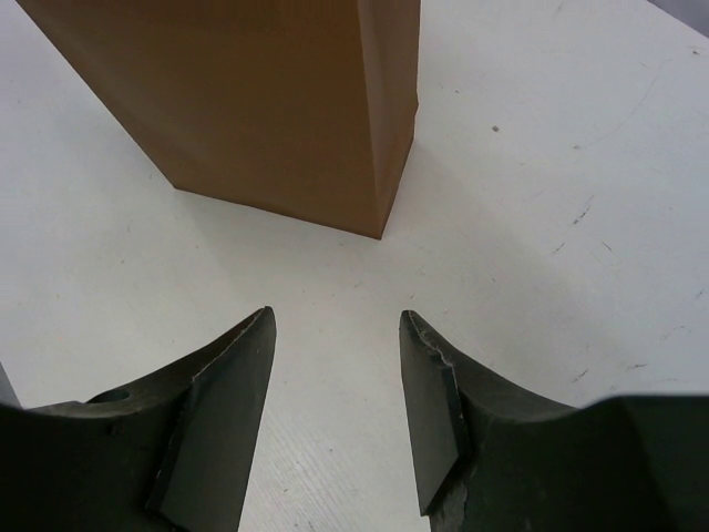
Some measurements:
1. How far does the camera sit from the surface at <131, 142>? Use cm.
It's about 44.3 cm away.
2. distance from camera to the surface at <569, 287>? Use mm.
350 mm.
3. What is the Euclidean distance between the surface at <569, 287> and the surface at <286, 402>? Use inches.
That's roughly 9.7 in.
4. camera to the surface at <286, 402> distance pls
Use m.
That's 0.343 m.
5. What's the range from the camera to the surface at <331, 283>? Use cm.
Around 37.2 cm.
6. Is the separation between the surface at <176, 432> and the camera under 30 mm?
No
